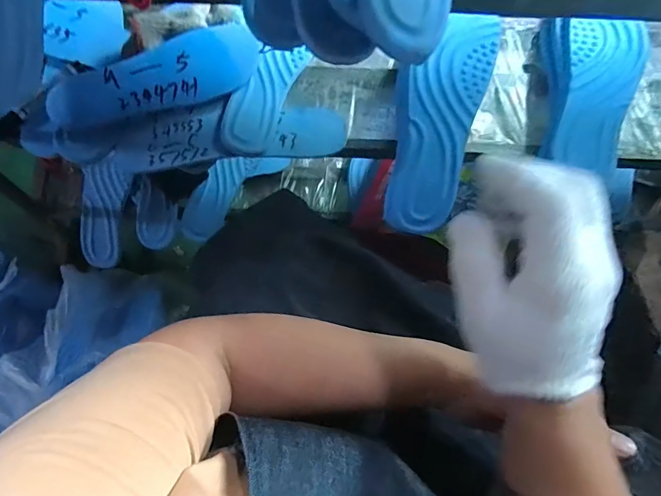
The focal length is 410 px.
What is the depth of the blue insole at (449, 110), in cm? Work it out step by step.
Edge pixels: (463, 14), (398, 231)
Actual size ~ 24.9 cm
Size in the image = sqrt((463 - 398)**2 + (231 - 14)**2) = 227 px
Depth = focal length * actual size / size in the image = 410 * 24.9 / 227 = 45.0 cm
